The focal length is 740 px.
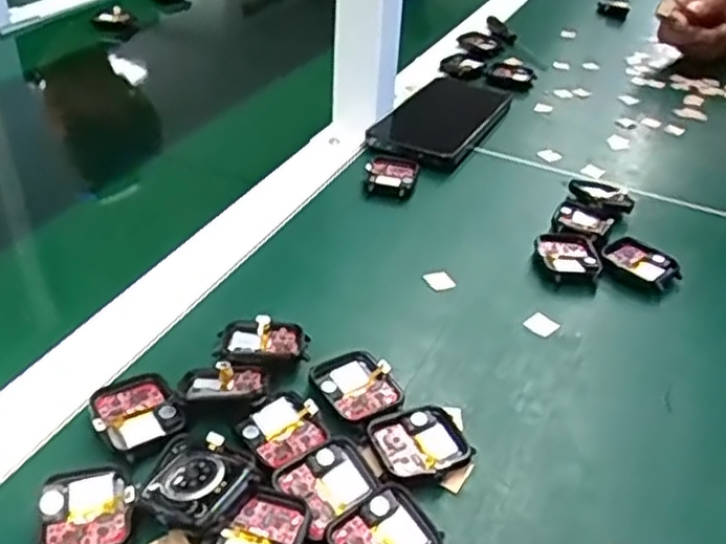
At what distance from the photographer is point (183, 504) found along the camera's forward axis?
11.41 inches

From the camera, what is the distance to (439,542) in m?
0.308

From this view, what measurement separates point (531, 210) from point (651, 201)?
92 millimetres

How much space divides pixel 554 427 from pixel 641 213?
0.252 m

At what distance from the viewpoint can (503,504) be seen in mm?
333

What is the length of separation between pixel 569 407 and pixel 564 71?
0.485 meters

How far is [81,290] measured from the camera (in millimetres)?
960

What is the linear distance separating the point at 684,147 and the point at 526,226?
23.2 centimetres

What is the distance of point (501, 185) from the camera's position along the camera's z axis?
0.582 meters

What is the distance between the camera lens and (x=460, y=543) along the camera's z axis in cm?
31.4

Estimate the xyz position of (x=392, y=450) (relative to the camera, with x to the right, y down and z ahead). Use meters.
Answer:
(0.014, 0.082, 0.342)

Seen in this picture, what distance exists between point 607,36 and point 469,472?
2.784 ft

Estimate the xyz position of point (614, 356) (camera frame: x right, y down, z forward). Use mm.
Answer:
(143, 48, 422)

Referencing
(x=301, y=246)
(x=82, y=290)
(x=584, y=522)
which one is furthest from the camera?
(x=82, y=290)

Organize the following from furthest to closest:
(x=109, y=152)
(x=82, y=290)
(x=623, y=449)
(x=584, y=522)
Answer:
(x=109, y=152), (x=82, y=290), (x=623, y=449), (x=584, y=522)

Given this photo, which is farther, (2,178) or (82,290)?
(82,290)

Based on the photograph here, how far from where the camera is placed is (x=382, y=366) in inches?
14.85

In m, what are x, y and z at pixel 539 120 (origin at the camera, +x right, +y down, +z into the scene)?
(0.159, -0.138, 0.669)

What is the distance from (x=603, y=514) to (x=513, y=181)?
1.019ft

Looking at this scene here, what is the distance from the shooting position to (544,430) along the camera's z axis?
368 mm

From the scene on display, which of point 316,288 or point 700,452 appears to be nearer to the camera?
point 700,452

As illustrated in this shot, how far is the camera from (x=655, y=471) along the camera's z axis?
0.361 metres

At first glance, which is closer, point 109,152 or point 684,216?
point 684,216
